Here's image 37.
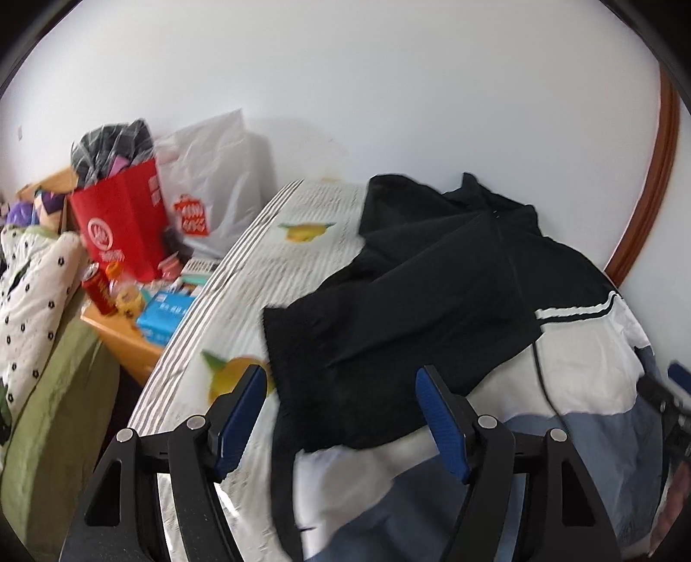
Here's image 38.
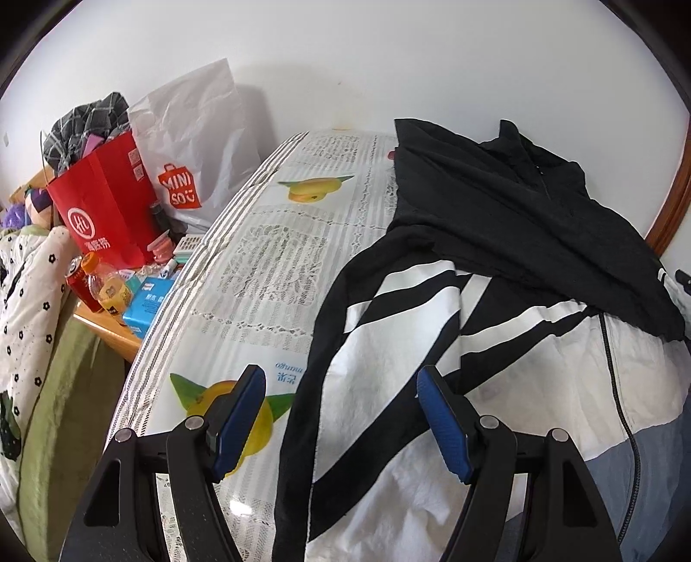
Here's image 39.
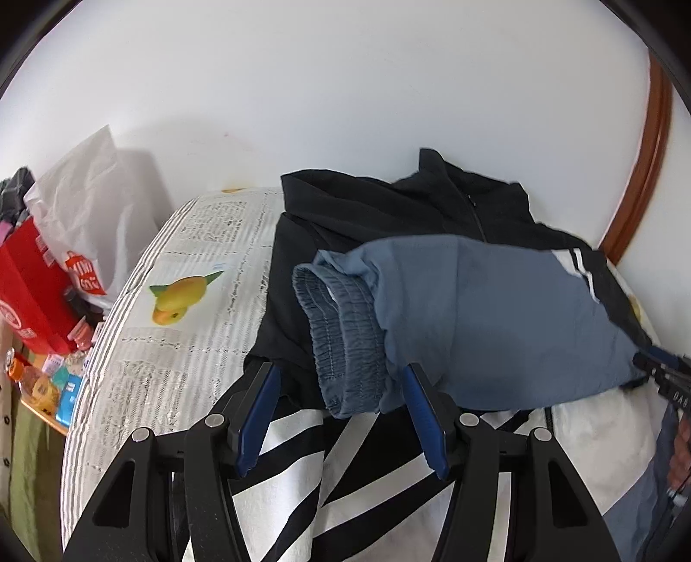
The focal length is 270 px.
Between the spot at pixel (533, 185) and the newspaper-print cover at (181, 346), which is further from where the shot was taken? The spot at pixel (533, 185)
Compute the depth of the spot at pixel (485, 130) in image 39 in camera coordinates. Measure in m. About 0.307 m
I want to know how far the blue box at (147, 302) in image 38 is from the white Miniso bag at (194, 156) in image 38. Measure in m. About 0.245 m
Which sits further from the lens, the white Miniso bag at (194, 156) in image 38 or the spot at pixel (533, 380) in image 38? The white Miniso bag at (194, 156) in image 38
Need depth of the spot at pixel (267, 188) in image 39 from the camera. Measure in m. About 0.365 m
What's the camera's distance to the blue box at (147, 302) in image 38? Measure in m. About 0.318 m
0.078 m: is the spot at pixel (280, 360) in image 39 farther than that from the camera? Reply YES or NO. YES
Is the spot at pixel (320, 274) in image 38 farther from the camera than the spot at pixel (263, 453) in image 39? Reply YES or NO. YES
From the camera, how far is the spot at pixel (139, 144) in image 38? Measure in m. About 0.298 m
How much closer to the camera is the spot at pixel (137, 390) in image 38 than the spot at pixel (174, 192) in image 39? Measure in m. 0.218 m
